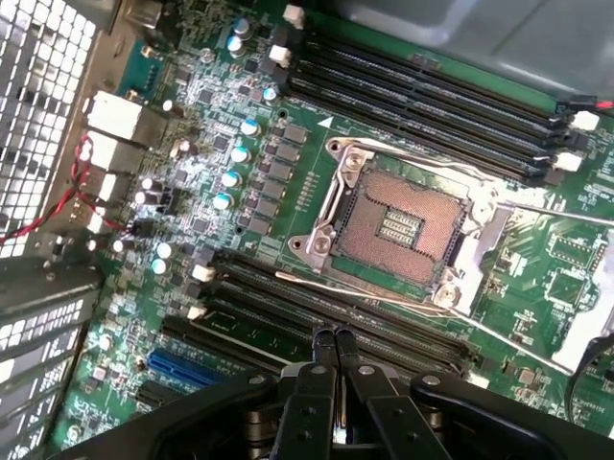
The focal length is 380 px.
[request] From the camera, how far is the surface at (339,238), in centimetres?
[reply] 20.0 cm
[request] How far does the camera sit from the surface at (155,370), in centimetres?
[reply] 21.5 cm
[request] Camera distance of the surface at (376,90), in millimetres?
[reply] 196 mm
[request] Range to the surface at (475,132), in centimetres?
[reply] 19.0 cm
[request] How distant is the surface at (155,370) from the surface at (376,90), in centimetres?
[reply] 19.7 cm
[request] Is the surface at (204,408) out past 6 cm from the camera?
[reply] Yes
